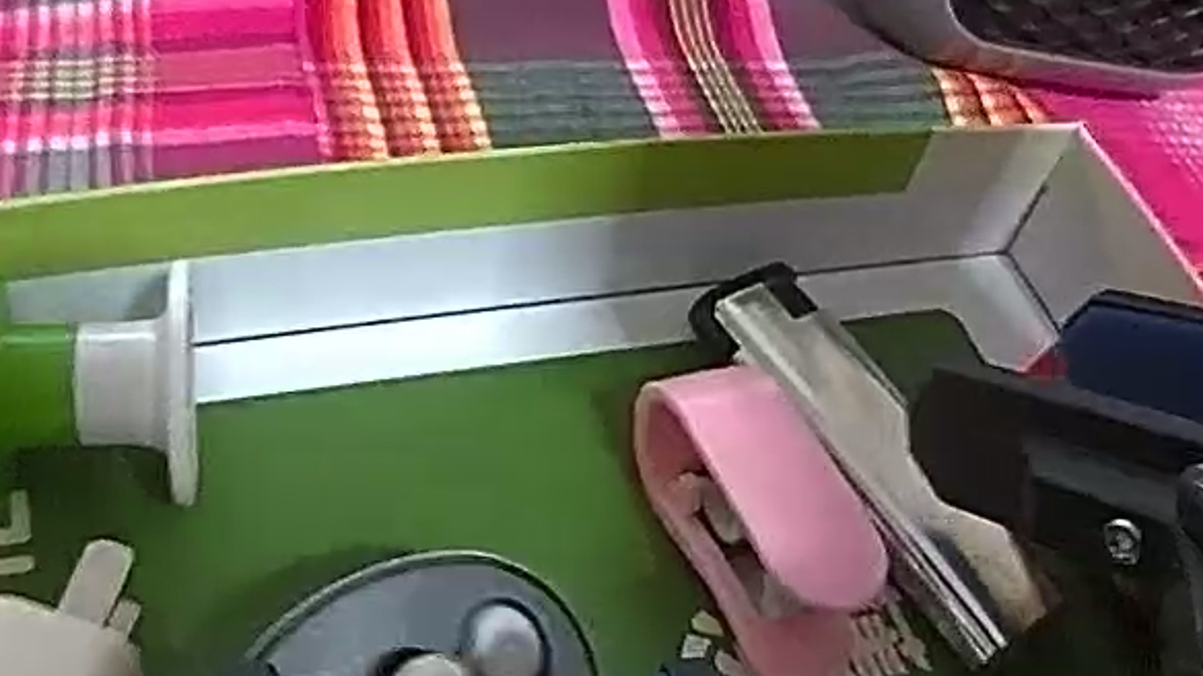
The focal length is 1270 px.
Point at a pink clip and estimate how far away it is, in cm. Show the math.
Pixel: (719, 444)
Endpoints: (682, 377), (847, 658)
Apparent span = √((847 − 682)² + (658 − 377)²) = 326 px
True span ≈ 4.6 cm
Depth = focal length × true span ÷ apparent span = 1270 × 4.6 ÷ 326 = 17.9 cm
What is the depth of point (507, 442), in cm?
19.3
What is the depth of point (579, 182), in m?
0.192
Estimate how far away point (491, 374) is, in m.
0.201
